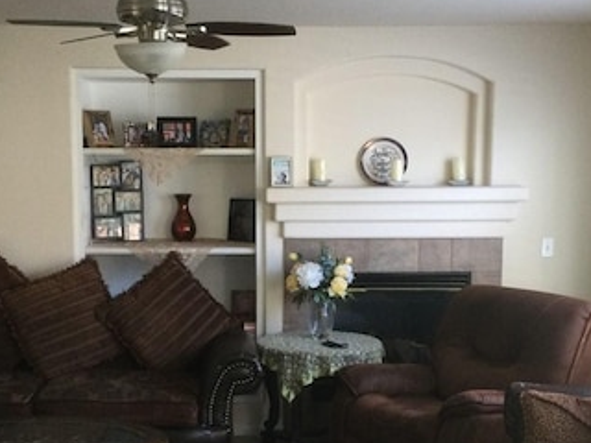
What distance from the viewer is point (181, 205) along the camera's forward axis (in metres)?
5.67

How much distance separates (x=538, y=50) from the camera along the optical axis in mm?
5522

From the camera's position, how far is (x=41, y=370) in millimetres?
4905

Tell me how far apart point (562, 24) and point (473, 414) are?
2492 millimetres

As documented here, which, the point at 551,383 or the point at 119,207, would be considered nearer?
the point at 551,383

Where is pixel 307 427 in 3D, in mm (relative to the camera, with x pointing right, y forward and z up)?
(69, 5300, -1177)

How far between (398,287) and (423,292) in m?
0.16

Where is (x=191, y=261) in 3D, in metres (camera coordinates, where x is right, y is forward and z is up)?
(-0.62, 5.55, -0.24)

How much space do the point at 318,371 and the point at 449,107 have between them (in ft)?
6.01

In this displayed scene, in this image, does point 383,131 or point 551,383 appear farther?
point 383,131

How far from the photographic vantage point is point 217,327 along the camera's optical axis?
516cm

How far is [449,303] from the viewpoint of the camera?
17.3 ft

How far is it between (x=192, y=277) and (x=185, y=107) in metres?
1.13

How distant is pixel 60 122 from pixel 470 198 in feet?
7.81

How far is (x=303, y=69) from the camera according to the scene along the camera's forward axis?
17.8ft

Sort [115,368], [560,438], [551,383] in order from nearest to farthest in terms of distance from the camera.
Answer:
[560,438] < [551,383] < [115,368]

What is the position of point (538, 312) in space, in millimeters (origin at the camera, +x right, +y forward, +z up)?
(1174, 4574, -445)

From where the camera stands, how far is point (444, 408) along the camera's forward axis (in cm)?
424

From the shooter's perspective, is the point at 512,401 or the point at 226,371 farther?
the point at 226,371

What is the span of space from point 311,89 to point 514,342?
6.26ft

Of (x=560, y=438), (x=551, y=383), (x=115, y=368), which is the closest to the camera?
(x=560, y=438)

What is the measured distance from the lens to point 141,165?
5645mm

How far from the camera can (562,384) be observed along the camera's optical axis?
4.00m
